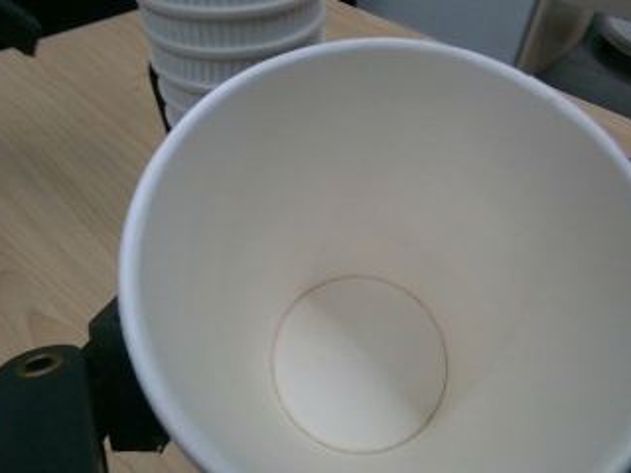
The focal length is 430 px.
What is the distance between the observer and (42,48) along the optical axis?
479mm

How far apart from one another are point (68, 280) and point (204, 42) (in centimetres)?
19.0

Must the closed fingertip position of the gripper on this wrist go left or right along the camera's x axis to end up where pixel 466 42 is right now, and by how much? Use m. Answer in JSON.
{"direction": "right", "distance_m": 0.536}

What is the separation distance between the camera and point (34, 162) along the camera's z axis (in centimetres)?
34.9

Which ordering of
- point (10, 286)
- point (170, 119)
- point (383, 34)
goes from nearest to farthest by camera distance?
1. point (170, 119)
2. point (10, 286)
3. point (383, 34)

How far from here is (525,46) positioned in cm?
140.6

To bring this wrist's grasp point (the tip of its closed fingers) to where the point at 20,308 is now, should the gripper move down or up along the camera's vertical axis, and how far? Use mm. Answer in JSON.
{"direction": "down", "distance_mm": 36}

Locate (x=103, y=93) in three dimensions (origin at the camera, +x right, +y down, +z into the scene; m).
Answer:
(-0.202, -0.137, 0.416)

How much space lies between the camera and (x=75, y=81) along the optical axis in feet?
1.412

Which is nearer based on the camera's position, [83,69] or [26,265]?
[26,265]

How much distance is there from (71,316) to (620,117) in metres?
0.471

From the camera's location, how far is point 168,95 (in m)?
0.187

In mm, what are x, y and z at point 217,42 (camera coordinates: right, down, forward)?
(-35, -70, 156)

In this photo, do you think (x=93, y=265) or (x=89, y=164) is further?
(x=89, y=164)

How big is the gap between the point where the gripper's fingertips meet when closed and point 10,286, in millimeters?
256

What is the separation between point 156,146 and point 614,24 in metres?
1.943

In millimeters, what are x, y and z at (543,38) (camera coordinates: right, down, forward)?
(795, -691, 1452)

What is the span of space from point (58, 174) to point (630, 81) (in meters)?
1.931

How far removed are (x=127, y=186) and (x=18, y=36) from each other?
112mm

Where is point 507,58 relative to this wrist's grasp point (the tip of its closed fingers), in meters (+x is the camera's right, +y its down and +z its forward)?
(0.658, -0.629, 1.348)

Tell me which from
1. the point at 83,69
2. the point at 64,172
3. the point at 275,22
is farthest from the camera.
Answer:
the point at 83,69

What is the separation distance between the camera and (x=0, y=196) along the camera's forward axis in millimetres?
323

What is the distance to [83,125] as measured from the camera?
382 millimetres

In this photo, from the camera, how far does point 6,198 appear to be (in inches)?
12.68

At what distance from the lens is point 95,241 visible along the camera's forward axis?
29.4 centimetres

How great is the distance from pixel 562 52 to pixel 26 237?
1981 mm
